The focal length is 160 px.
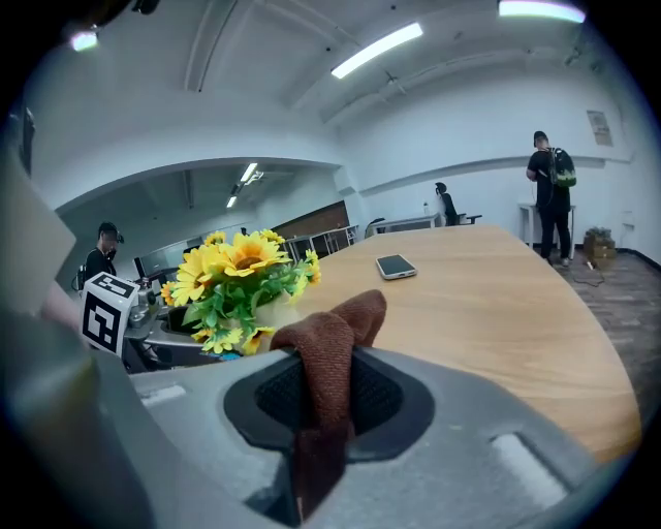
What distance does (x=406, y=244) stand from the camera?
0.646m

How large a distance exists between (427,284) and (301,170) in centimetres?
489.6

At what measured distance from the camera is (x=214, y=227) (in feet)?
16.853

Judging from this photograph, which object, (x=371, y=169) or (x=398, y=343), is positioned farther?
(x=371, y=169)

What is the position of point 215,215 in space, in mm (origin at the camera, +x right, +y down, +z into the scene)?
(-4625, -1980, 5107)

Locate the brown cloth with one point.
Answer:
(328, 355)

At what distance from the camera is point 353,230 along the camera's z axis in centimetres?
365.5

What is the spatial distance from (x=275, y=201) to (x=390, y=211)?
4.286m

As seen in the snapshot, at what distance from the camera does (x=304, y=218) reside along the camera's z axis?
4.841 meters

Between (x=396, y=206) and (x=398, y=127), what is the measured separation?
153.5cm

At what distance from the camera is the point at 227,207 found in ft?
17.490

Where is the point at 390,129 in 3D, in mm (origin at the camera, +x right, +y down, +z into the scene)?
(1079, -2557, 2274)

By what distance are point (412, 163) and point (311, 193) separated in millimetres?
2831

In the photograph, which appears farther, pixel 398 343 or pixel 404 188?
pixel 404 188

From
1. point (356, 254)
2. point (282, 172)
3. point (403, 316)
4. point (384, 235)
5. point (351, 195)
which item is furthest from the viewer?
point (282, 172)

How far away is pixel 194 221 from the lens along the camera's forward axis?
4.640 meters

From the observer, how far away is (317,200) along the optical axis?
421.8cm

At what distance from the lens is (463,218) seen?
6.837 ft

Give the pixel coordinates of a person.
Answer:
(551, 190)
